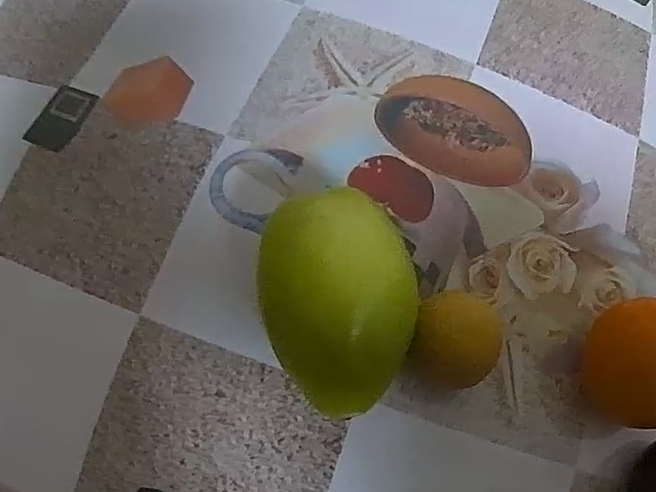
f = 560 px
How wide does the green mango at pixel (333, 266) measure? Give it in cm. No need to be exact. 4 cm
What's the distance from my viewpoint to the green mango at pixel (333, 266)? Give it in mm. 120 mm
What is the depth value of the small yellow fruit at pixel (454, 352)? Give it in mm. 136 mm
